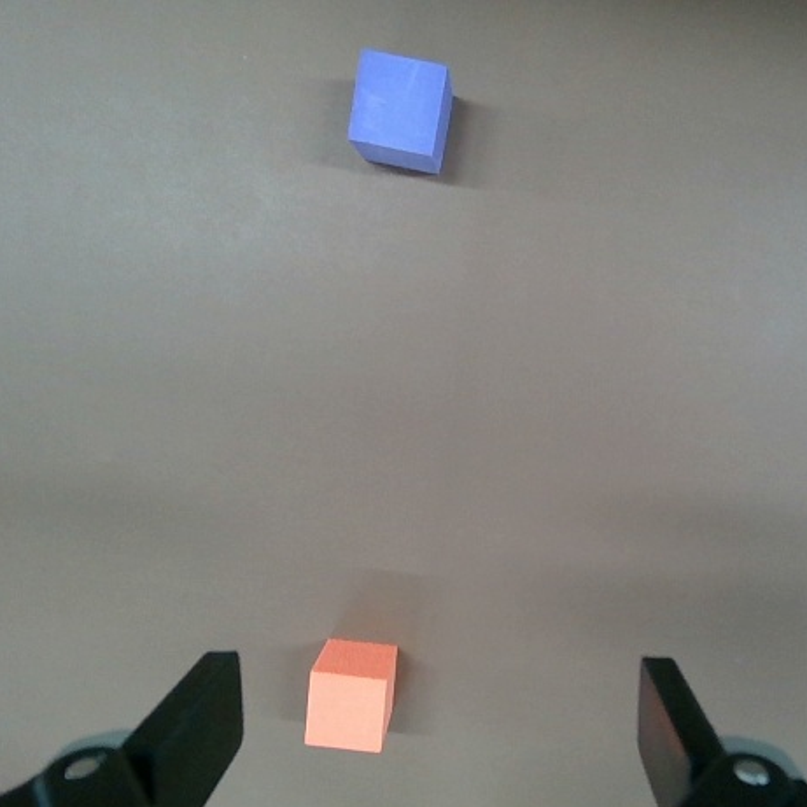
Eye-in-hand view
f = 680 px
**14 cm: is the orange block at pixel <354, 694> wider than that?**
no

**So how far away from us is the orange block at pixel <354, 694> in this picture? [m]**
~0.526 m

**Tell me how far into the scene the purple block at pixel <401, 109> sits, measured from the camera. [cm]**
~45.9 cm

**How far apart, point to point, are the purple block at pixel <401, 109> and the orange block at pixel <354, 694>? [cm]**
~43.3 cm

